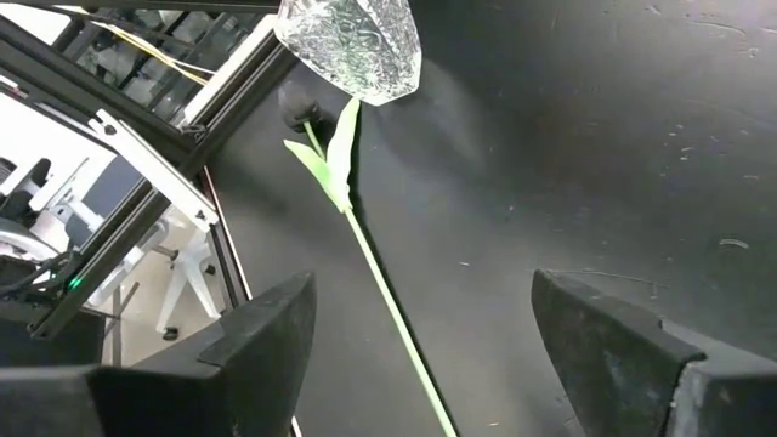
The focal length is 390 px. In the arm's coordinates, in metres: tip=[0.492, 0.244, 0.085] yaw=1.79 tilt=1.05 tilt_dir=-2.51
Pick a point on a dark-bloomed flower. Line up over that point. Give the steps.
Dark-bloomed flower: pixel (299, 106)
Spot straight below the gripper: (533, 346)
Offset right in the picture ≈ -0.144 m
Offset up in the picture ≈ 0.207 m
Picture right, in the arm's axes = (cos(yaw), sin(yaw)) = (cos(1.79), sin(1.79)) = (-0.217, 0.976)
Picture up, in the arm's axes = (-sin(yaw), cos(yaw)) = (-0.976, -0.217)
Move = offset right * picture right + offset up * picture up = -0.144 * (-0.217, 0.976) + 0.207 * (-0.976, -0.217) = (-0.171, -0.185) m
Goal = tip + move = (0.492, 0.244) + (-0.171, -0.185) = (0.321, 0.059) m
Length of the move = sqrt((-0.171)^2 + (-0.185)^2) = 0.252 m
Lined up to begin with (within 0.02 m)? 0.252 >= 0.02, so no
